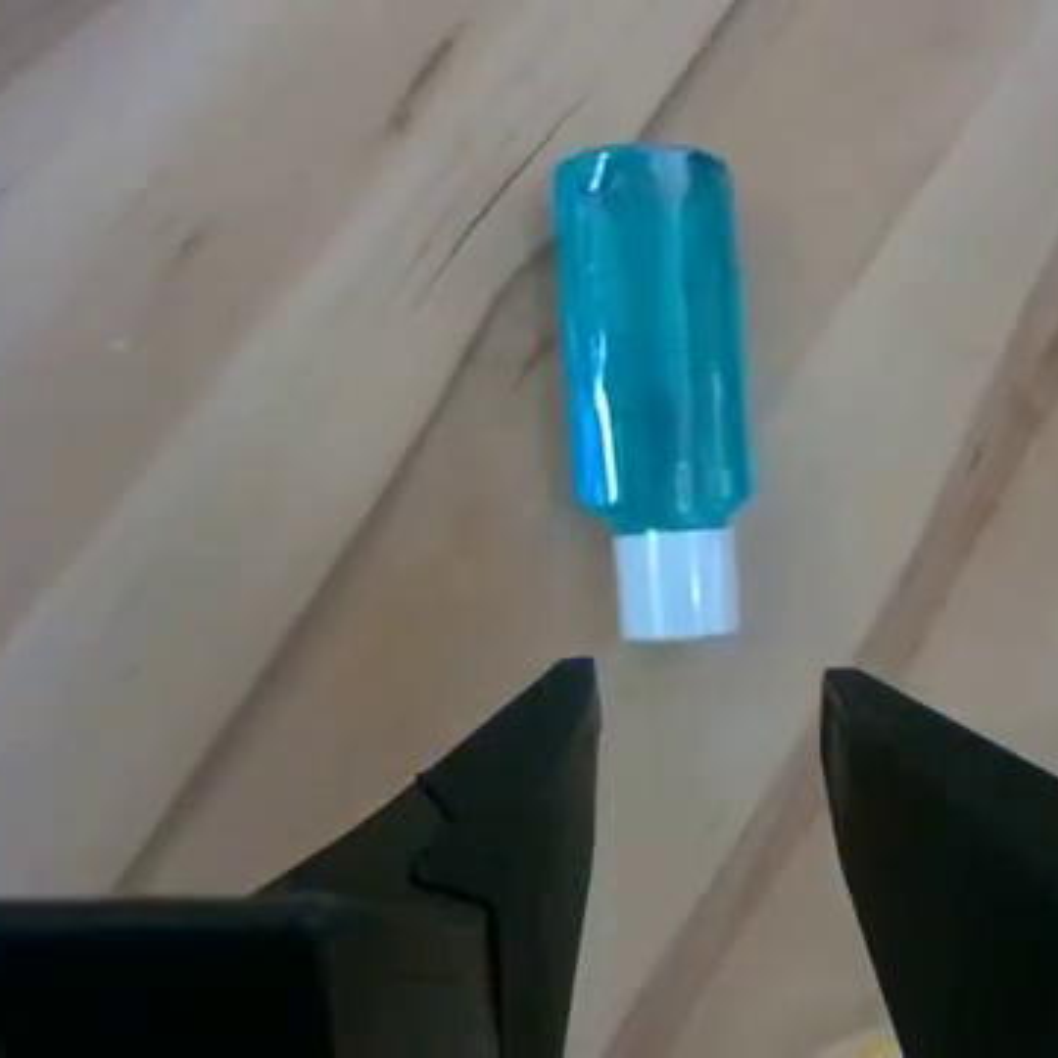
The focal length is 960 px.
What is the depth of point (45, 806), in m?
0.159
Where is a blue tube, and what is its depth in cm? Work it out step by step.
Location: (653, 383)
Edges: (639, 146), (671, 639)
Size in pixels = sqrt((671 - 639)^2 + (639 - 146)^2) = 494 px
Real size ≈ 8.9 cm
Distance from the camera = focal length * real size / size in pixels = 960 * 8.9 / 494 = 17.3 cm
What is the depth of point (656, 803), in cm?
18.7
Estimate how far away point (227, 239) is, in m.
0.170
